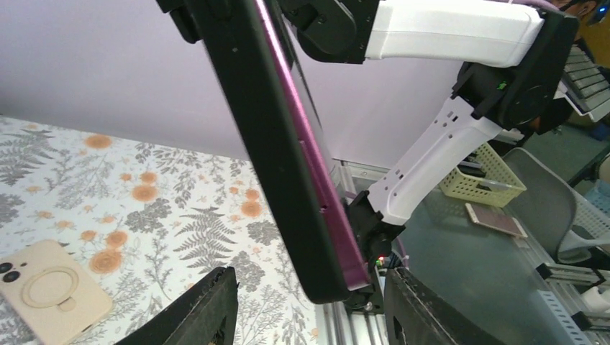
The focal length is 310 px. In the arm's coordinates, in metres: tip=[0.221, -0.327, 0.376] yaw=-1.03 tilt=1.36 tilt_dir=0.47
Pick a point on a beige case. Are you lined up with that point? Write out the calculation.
Beige case: pixel (56, 296)
Going straight down, the gripper lands at: (312, 284)
Error right in the image ≈ -0.235 m
Error up in the image ≈ 0.155 m (measured in the arm's xy plane; from this camera angle, the point appears below the landing spot)
Image right, in the arm's axes = (cos(yaw), sin(yaw)) = (cos(-1.03), sin(-1.03)) = (0.515, -0.857)
Image up, in the arm's axes = (-sin(yaw), cos(yaw)) = (0.857, 0.515)
Move = error right × image right + error up × image up = -0.235 × (0.515, -0.857) + 0.155 × (0.857, 0.515) = (0.012, 0.281) m
Goal = tip + move = (0.221, -0.327) + (0.012, 0.281) = (0.233, -0.046) m
Distance to move = √(0.012² + 0.281²) = 0.281 m
Lined up (within 0.02 m)? 0.281 ≥ 0.02, so no
